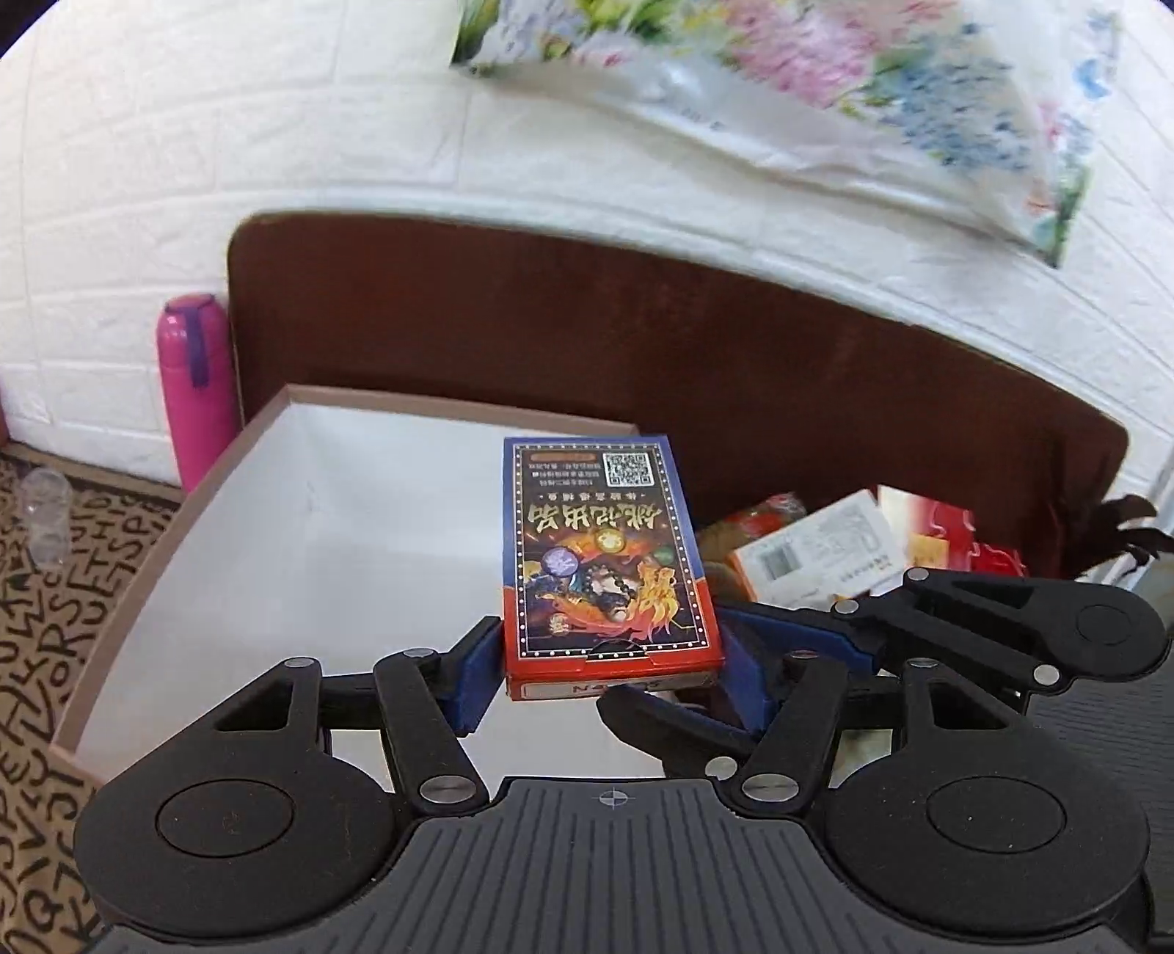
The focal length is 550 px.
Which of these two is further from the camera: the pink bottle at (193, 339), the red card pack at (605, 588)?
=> The pink bottle.
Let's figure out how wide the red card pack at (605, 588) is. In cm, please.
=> 5.4 centimeters.
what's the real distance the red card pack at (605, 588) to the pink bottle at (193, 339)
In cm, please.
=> 35.0 centimeters.
